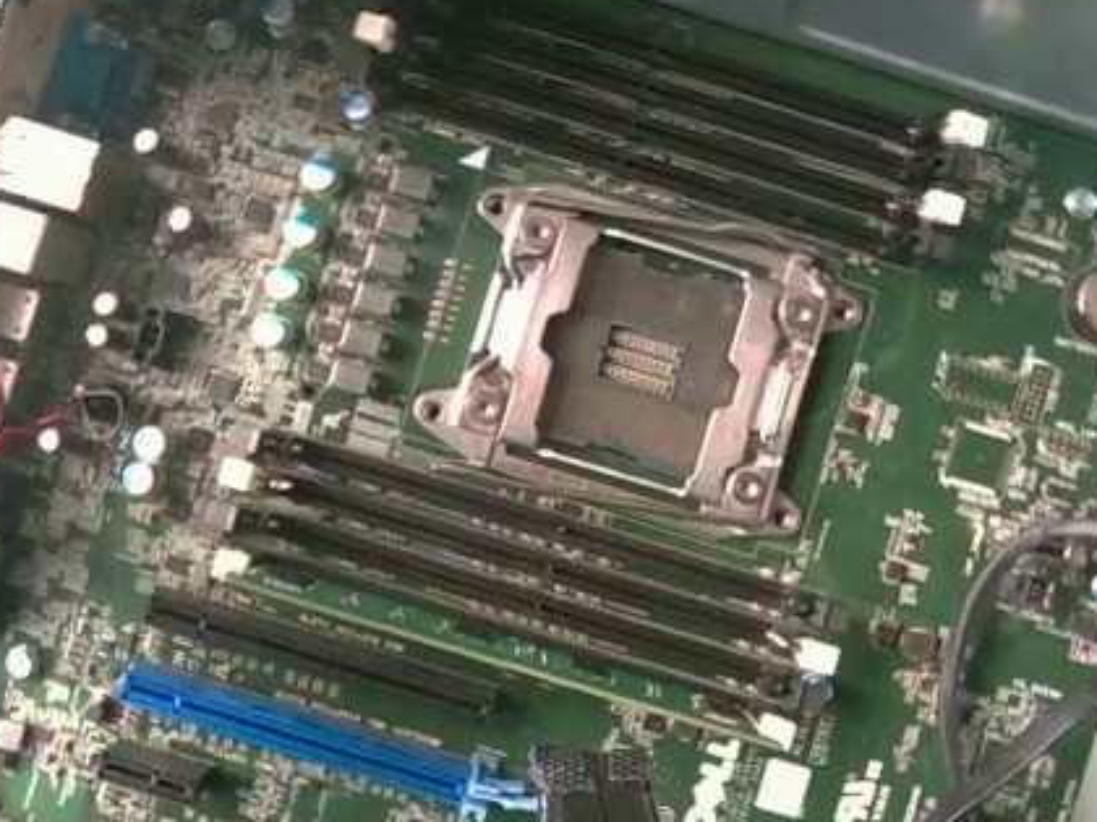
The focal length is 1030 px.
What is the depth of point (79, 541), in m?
0.266
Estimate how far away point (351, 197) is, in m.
0.269
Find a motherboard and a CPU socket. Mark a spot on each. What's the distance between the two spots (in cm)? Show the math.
Motherboard: pixel (591, 364), depth ≈ 26.5 cm
CPU socket: pixel (643, 345), depth ≈ 26.7 cm
Difference in the image plane ≈ 1.4 cm
Depth difference = 26.7 - 26.5 = 0.2 cm
Distance = √(difference in the image plane² + depth difference²) = √(1.4² + 0.2²) = 1.4 cm
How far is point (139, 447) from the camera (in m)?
0.259
